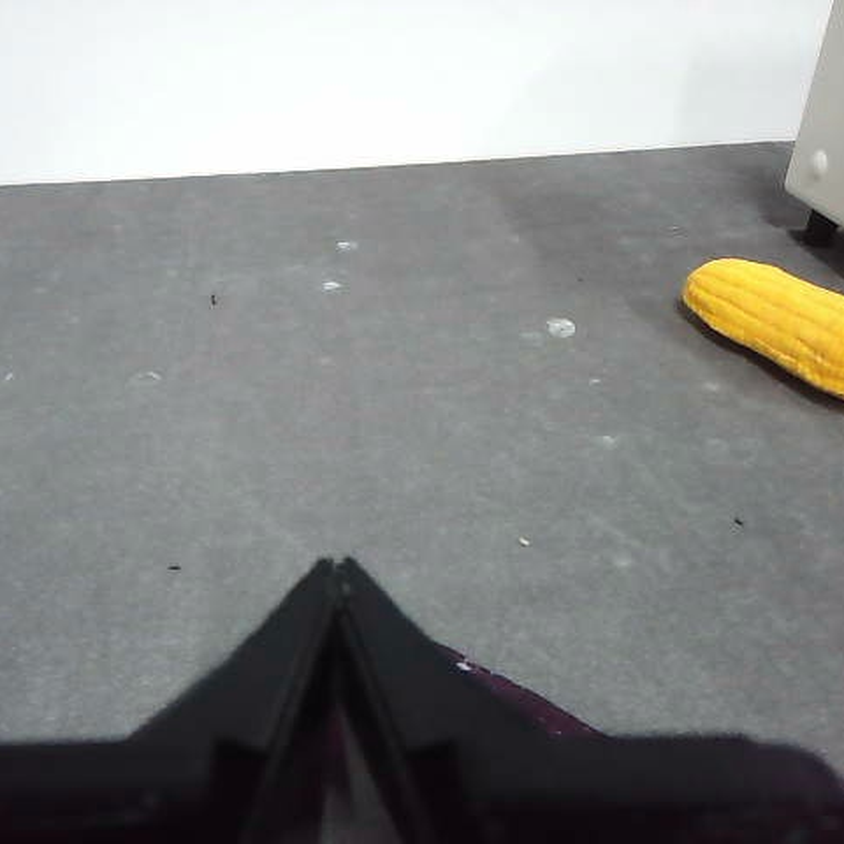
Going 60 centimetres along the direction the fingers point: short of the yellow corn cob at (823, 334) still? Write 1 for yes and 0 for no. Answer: 0
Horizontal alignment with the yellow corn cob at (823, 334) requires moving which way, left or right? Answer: Right
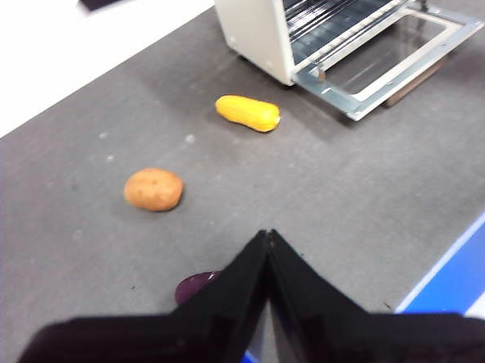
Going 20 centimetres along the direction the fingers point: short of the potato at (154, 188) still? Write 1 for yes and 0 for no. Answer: 1
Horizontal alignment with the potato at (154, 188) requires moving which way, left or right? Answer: Left
